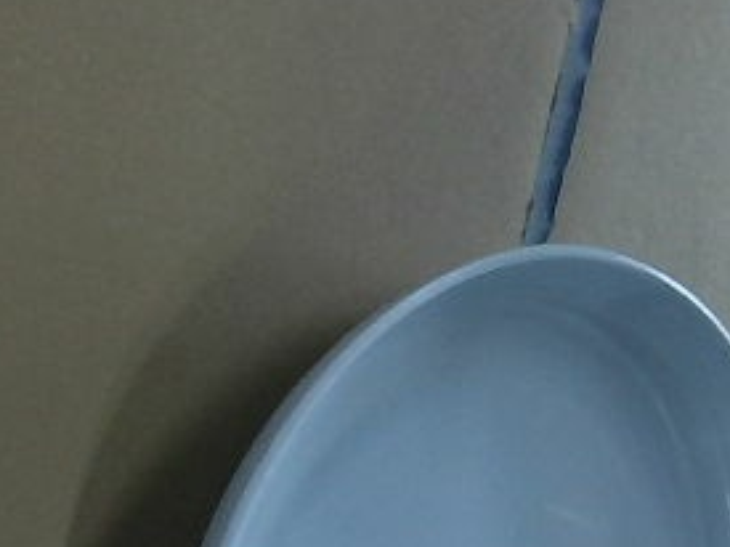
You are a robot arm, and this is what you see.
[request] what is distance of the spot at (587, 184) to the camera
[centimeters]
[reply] Approximately 33 centimeters
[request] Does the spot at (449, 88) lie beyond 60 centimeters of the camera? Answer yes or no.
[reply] No
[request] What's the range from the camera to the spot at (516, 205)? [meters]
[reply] Approximately 0.31 meters
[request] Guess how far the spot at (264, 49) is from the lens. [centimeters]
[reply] Approximately 26 centimeters
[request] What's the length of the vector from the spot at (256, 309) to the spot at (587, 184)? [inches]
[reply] Approximately 4 inches
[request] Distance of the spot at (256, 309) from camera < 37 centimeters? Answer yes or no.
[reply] Yes
